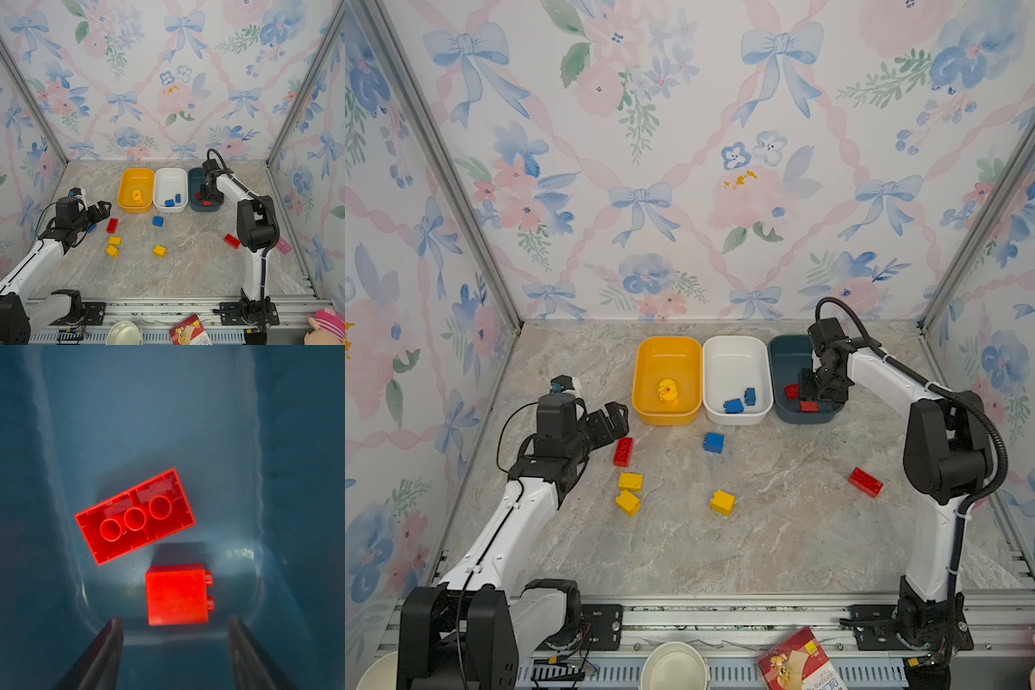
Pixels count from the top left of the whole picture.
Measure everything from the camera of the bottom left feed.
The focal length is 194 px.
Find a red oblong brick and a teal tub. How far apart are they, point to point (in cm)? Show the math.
Red oblong brick: pixel (136, 517), depth ≈ 11.5 cm
Teal tub: pixel (2, 493), depth ≈ 10.1 cm
Gap across the image ≈ 6.8 cm
Depth gap = 11.5 - 10.1 = 1.4 cm
Distance = sqrt(gap across the image^2 + depth gap^2) = sqrt(6.8^2 + 1.4^2) = 6.9 cm
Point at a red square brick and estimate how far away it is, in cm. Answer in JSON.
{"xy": [176, 594], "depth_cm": 12.5}
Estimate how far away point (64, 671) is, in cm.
11.6
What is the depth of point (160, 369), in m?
0.117
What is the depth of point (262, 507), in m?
0.123
